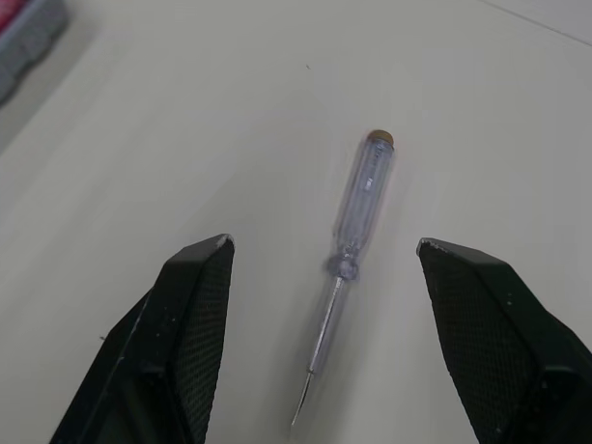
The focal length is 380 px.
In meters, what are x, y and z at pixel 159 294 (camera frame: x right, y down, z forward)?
(-0.024, 0.013, 0.067)

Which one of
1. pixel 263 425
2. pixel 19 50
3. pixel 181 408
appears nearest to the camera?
pixel 181 408

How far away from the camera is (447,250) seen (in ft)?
0.28

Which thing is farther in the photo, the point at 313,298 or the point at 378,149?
the point at 378,149

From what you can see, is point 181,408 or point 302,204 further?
point 302,204

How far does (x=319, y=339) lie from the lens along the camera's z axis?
6.16 inches

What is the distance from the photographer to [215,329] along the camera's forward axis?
0.259 feet

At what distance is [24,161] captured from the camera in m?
0.17

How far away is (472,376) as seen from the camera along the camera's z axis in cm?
7.4

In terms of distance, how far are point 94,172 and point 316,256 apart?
10.6 cm

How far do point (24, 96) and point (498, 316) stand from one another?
0.690 ft

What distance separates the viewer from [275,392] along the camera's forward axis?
0.485 ft

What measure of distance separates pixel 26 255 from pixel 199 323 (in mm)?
126

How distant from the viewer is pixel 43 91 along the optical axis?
178 mm

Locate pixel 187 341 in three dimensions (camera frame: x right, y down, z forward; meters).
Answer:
(-0.018, 0.020, 0.063)

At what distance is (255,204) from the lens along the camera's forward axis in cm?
17.3

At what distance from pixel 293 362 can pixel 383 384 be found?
38 millimetres
